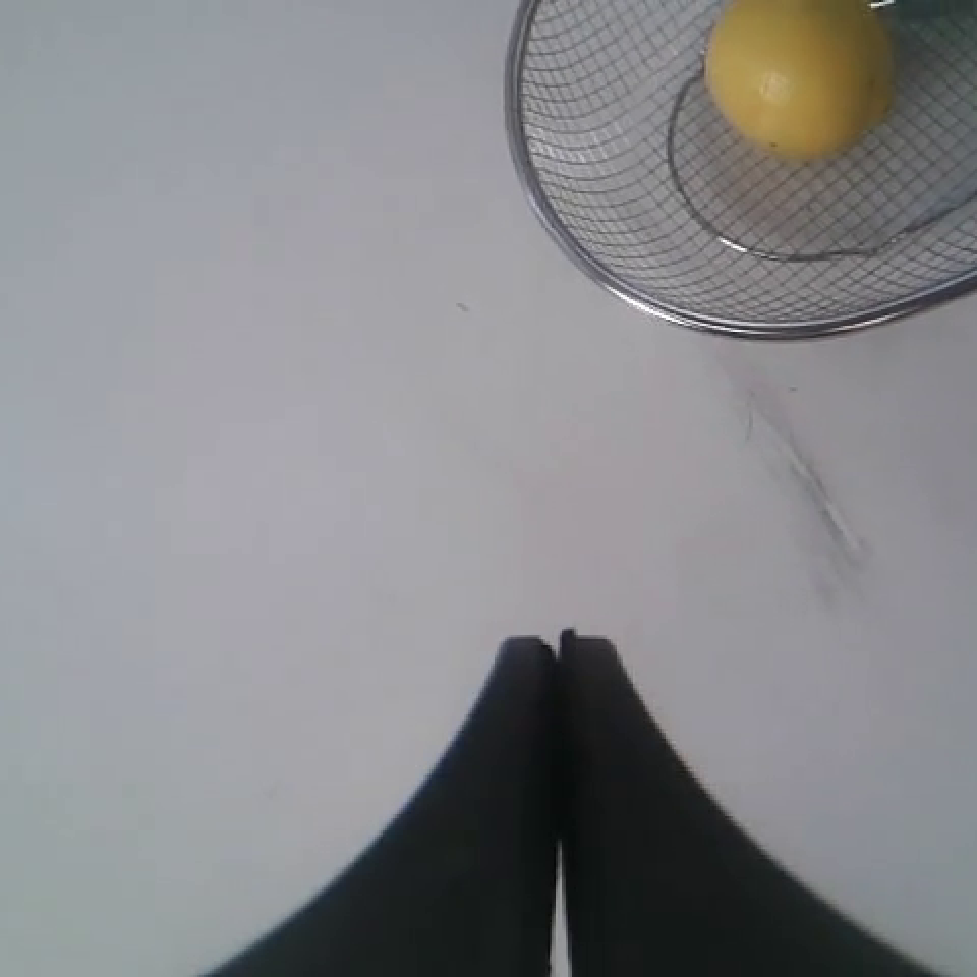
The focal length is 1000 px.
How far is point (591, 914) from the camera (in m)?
0.07
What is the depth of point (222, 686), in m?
0.41
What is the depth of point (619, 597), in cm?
37.2
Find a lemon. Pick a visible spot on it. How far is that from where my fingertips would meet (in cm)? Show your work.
Where the fingertips would meet: pixel (556, 710), depth ≈ 12.0 cm
Lemon: pixel (800, 74), depth ≈ 33.7 cm
Ahead = object depth - fingertip depth = 33.7 - 12.0 = 21.7 cm
Right of the fingertips ≈ 8.5 cm
Down from the fingertips ≈ -15.5 cm
Total distance = √(ahead² + right² + down²) = √(21.7² + 8.5² + (-15.5)²) = 28.0 cm
